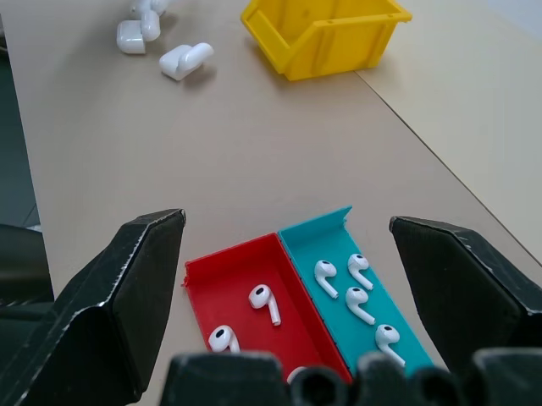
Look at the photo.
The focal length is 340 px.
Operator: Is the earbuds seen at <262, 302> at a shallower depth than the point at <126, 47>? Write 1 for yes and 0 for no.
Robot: 1
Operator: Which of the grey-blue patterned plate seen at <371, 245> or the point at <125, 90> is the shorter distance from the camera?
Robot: Not visible
